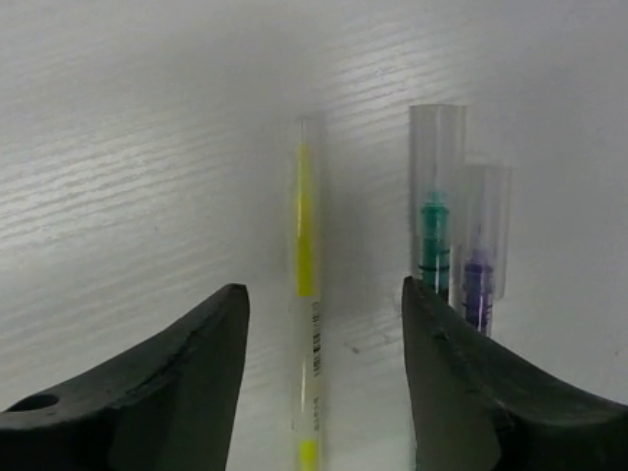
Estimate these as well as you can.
distance from the spot at (412, 233) to the spot at (439, 307)? Answer in cm. Return JSON.

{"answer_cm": 5.8}

distance from the spot at (20, 214) to the spot at (344, 268)? Answer in cm. Return JSON.

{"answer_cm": 9.6}

distance from the spot at (415, 132) to the spot at (231, 236)? Answer in cm. Return JSON.

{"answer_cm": 6.3}

For this image, is the camera closer to the spot at (439, 307) or not, when compared with the spot at (20, 214)? Return JSON.

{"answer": true}

Let me know whether the spot at (412, 233) is farther from the camera than 7 cm. Return JSON.

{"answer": true}

